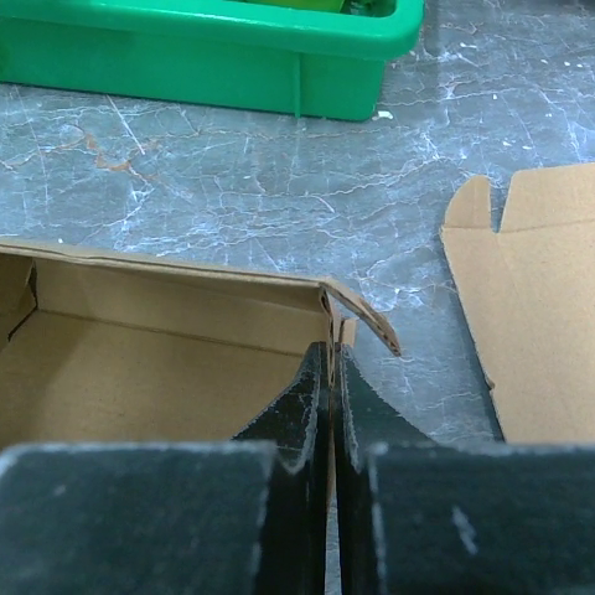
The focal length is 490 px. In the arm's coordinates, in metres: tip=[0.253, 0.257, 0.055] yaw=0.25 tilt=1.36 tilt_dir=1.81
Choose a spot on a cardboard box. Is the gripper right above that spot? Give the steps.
Cardboard box: at (73, 343)
Where the gripper would land: (327, 396)
Error right in the picture ≈ -0.096 m
Error up in the picture ≈ 0.017 m
Picture right, in the arm's axes = (cos(yaw), sin(yaw)) = (cos(0.25), sin(0.25)) = (0.969, 0.247)
Picture up, in the arm's axes = (-sin(yaw), cos(yaw)) = (-0.247, 0.969)
Move = error right × picture right + error up × picture up = -0.096 × (0.969, 0.247) + 0.017 × (-0.247, 0.969) = (-0.097, -0.007) m
New position = tip + move = (0.253, 0.257) + (-0.097, -0.007) = (0.156, 0.250) m
Length of the move = √((-0.097)² + (-0.007)²) = 0.097 m
Lined up (within 0.02 m)? 0.097 ≥ 0.02, so no
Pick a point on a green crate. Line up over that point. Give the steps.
Green crate: at (217, 52)
Where the gripper would land: (327, 396)
Error right in the picture ≈ -0.048 m
Error up in the picture ≈ 0.139 m
Picture right, in the arm's axes = (cos(yaw), sin(yaw)) = (cos(0.25), sin(0.25)) = (0.969, 0.247)
Picture up, in the arm's axes = (-sin(yaw), cos(yaw)) = (-0.247, 0.969)
Move = error right × picture right + error up × picture up = -0.048 × (0.969, 0.247) + 0.139 × (-0.247, 0.969) = (-0.081, 0.123) m
New position = tip + move = (0.253, 0.257) + (-0.081, 0.123) = (0.172, 0.380) m
Length of the move = √((-0.081)² + 0.123²) = 0.147 m
Lined up before moving (within 0.02 m)? 0.147 ≥ 0.02, so no
